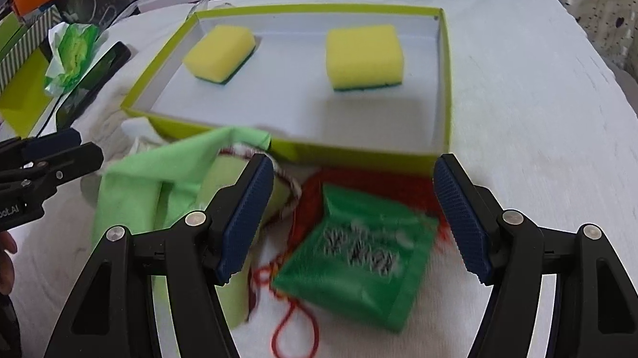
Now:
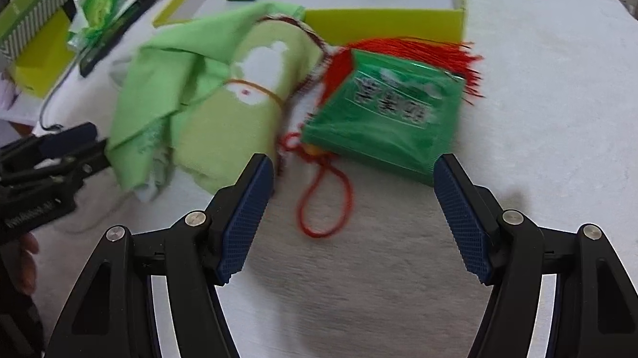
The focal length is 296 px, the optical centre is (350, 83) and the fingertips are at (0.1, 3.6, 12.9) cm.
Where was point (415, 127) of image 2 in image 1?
[381, 282]
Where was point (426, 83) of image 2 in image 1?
[396, 231]
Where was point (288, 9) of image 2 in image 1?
[253, 138]
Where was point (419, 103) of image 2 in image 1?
[388, 252]
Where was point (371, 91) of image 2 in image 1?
[340, 242]
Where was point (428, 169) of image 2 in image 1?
[392, 323]
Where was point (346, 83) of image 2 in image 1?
[315, 234]
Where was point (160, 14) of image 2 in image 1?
[128, 94]
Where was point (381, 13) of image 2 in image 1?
[355, 149]
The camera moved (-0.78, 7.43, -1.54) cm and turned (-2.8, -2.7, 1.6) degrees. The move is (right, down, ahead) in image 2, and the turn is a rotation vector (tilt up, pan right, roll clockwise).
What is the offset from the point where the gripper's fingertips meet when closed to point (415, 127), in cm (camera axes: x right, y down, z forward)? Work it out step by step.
In image 1: (381, 282)
Lens distortion: too large to triangulate
Depth by eye ~ 15.0 cm
Right of the camera = (x - centre x) * depth / focal length = (415 - 350) * 15.0 / 296 = 3.3 cm
Down from the camera = (y - centre y) * depth / focal length = (127 - 83) * 15.0 / 296 = 2.2 cm
From the fingertips = (right, down, depth) - fingertips = (3.3, 2.2, 15.0) - (0.1, 3.6, 12.9) = (3.2, -1.4, 2.1) cm
If I closed now, would that point be between the fingertips? no
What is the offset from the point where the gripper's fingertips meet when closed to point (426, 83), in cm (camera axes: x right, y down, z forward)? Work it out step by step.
In image 1: (396, 231)
Lens distortion: too large to triangulate
Depth by eye ~ 16.9 cm
Right of the camera = (x - centre x) * depth / focal length = (426 - 350) * 16.9 / 296 = 4.3 cm
Down from the camera = (y - centre y) * depth / focal length = (83 - 83) * 16.9 / 296 = 0.0 cm
From the fingertips = (right, down, depth) - fingertips = (4.3, 0.0, 16.9) - (0.1, 3.6, 12.9) = (4.2, -3.6, 4.0) cm
If I closed now, would that point be between the fingertips? no
